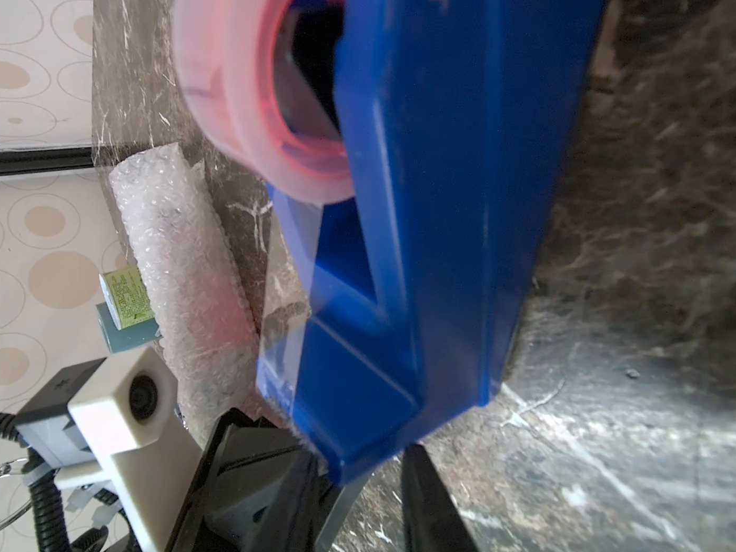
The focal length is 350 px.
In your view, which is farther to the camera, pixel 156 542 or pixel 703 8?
pixel 156 542

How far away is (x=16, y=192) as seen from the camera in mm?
641

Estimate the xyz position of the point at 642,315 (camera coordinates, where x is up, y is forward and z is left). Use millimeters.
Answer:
(-9, 92, -70)

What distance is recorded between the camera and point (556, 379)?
0.373 feet

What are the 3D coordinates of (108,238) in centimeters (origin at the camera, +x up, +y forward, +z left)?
(7.4, 71.6, 53.6)

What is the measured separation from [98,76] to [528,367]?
0.595 metres

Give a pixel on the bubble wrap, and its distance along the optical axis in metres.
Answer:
[177, 272], 0.248 metres

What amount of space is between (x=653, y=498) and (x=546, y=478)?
31 mm

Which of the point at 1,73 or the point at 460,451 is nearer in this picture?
the point at 460,451

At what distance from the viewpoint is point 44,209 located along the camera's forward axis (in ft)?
2.172

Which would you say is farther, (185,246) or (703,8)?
(185,246)

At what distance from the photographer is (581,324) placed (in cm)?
10.4

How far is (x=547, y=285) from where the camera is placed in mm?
107

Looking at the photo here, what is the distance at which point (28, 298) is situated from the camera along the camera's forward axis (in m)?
0.628

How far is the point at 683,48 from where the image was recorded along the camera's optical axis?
0.073m

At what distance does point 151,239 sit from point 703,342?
285 mm

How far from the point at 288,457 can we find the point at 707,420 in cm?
15.4

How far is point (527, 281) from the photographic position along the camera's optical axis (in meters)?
0.106
